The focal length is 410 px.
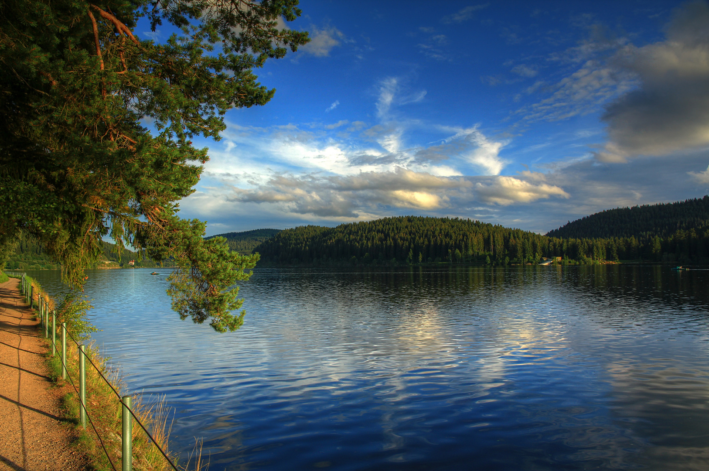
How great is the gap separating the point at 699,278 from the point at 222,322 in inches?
3669

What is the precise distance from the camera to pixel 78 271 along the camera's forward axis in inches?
631

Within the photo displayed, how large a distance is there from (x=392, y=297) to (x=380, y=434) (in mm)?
40480

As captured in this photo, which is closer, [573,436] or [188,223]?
[573,436]

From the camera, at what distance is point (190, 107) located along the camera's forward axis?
12.8 meters

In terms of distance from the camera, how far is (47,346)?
671 inches

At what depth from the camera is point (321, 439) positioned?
11.3m

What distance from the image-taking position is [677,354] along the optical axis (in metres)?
20.2

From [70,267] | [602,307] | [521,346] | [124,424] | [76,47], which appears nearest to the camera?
[124,424]

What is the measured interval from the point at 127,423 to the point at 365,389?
11.0 meters

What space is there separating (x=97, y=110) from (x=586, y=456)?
1517cm

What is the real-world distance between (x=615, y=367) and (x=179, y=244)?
1860cm

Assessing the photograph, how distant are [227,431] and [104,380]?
4990 mm

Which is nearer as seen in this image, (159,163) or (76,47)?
(159,163)

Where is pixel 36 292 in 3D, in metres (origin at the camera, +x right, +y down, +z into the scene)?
(-27.15, 4.90, 35.28)

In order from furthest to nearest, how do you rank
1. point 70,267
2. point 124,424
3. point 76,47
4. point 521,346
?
1. point 521,346
2. point 70,267
3. point 76,47
4. point 124,424

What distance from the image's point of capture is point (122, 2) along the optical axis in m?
12.5

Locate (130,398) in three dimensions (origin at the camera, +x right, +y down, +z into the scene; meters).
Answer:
(-2.83, 2.05, 5.20)

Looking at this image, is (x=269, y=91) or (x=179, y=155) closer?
(x=179, y=155)

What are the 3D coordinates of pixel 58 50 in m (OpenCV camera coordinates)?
(-8.13, -5.08, 11.34)

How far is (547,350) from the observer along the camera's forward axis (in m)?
21.8

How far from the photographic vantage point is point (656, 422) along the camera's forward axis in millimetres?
12203

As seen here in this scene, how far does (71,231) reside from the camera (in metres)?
14.9
